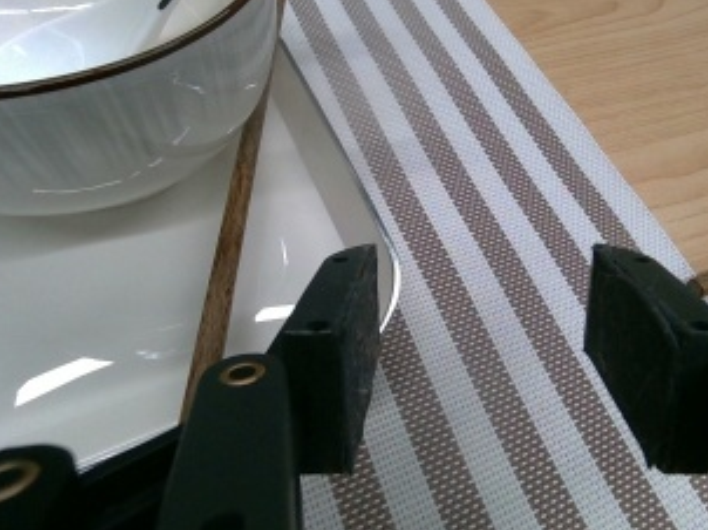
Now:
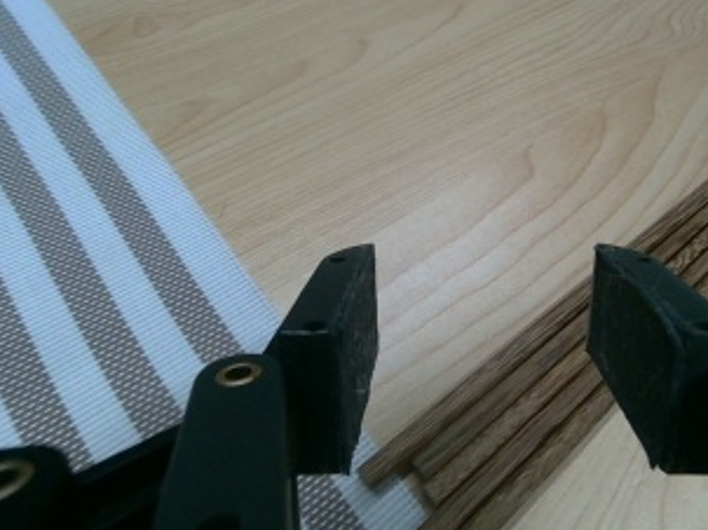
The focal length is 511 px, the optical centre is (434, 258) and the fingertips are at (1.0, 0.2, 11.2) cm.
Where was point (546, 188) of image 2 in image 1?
out of view
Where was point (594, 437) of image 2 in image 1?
out of view
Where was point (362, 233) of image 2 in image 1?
[671, 132]
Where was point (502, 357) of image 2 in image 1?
out of view
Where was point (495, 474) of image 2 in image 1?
out of view
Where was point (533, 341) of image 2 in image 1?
out of view
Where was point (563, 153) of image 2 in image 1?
out of view
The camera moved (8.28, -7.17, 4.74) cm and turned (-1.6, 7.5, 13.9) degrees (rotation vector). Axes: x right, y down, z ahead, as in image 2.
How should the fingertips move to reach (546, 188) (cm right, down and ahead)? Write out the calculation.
Same point in image 1: out of view, so can't triangulate
Estimated depth: about 20.6 cm
Right of the camera = (x - centre x) * depth / focal length = (546 - 434) * 20.6 / 511 = 4.5 cm
Down from the camera = (y - centre y) * depth / focal length = (188 - 258) * 20.6 / 511 = -2.8 cm
Offset = (right, down, depth) - fingertips = (4.5, -2.8, 20.6) - (1.0, 0.2, 11.2) = (3.5, -3.0, 9.4) cm
Between the fingers? no
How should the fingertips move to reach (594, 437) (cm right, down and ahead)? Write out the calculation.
Same point in image 1: out of view, so can't triangulate
Estimated depth: about 15.3 cm
Right of the camera = (x - centre x) * depth / focal length = (594 - 434) * 15.3 / 511 = 4.8 cm
Down from the camera = (y - centre y) * depth / focal length = (437 - 258) * 15.3 / 511 = 5.4 cm
Offset = (right, down, depth) - fingertips = (4.8, 5.4, 15.3) - (1.0, 0.2, 11.2) = (3.8, 5.2, 4.1) cm
Between the fingers? no
